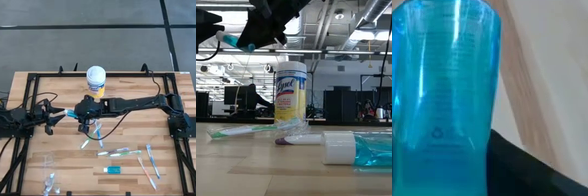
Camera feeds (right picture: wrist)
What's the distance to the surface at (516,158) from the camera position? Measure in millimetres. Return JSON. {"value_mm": 87}
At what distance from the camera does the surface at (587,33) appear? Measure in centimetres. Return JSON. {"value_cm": 40.8}
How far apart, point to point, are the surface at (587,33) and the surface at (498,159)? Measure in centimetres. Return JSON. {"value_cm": 35.0}
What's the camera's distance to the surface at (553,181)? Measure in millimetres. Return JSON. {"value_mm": 76}
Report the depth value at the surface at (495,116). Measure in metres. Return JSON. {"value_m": 0.325}
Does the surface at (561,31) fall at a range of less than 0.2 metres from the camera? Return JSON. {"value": false}
